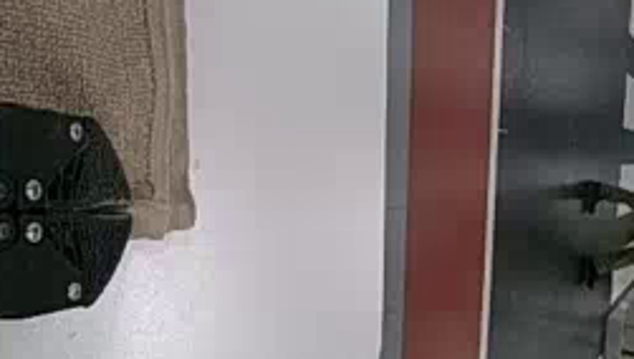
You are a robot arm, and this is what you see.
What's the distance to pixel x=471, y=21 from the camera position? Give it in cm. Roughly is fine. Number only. 248
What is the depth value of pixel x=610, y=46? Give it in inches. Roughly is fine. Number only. 195
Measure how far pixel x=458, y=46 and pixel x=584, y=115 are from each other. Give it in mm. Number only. 2472
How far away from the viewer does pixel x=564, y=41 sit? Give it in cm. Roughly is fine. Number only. 377
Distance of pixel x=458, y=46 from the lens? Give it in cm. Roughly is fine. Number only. 239
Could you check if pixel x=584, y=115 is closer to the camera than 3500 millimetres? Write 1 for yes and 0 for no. 0
